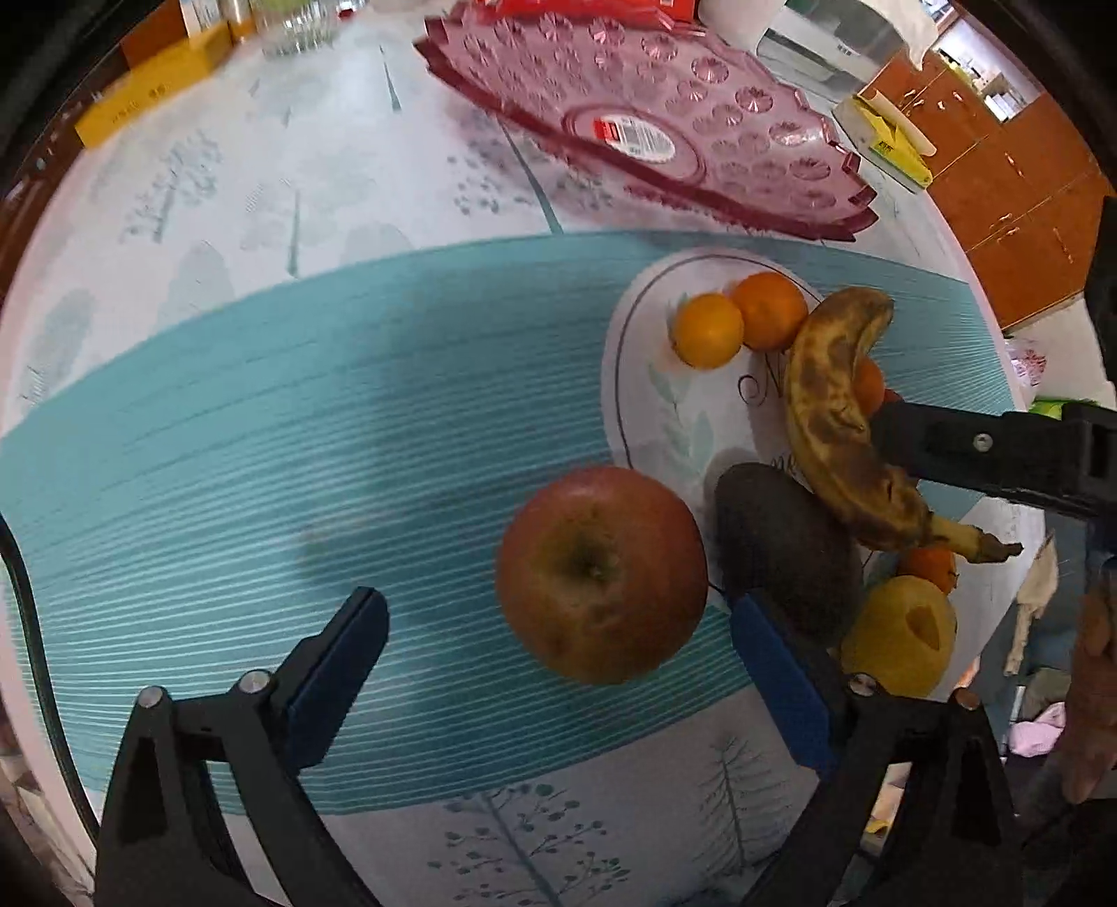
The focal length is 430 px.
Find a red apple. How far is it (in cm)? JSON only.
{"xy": [602, 559], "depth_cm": 10.8}
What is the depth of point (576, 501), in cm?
11.5
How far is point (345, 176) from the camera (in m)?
0.170
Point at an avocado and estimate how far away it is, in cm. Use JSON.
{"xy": [781, 543], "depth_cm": 13.1}
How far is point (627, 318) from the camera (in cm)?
18.5
